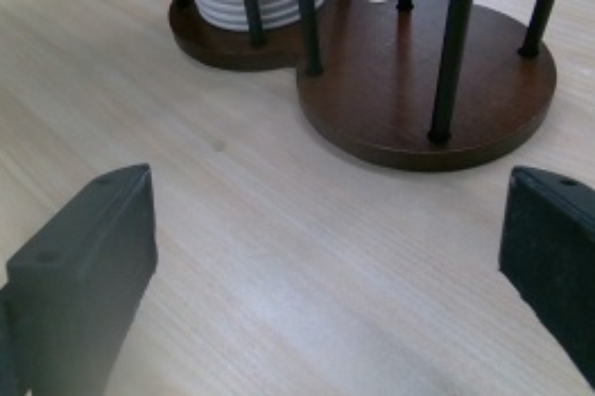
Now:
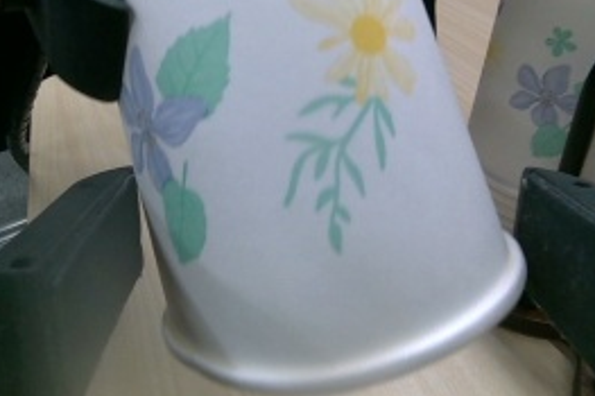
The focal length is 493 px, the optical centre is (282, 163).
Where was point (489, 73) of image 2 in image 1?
out of view
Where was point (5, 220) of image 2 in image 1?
out of view
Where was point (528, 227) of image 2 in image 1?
on the gripper
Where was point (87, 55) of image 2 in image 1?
moved
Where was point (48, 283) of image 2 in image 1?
on the gripper
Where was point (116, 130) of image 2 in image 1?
out of view
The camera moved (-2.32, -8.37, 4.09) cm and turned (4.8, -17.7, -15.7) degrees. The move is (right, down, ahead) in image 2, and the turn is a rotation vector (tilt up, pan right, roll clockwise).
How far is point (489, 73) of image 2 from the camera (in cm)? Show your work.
Match in image 1: out of view, so can't triangulate
Depth by eye ≈ 17.3 cm
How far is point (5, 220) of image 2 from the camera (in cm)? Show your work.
Match in image 1: out of view, so can't triangulate
Depth by eye ≈ 140.5 cm
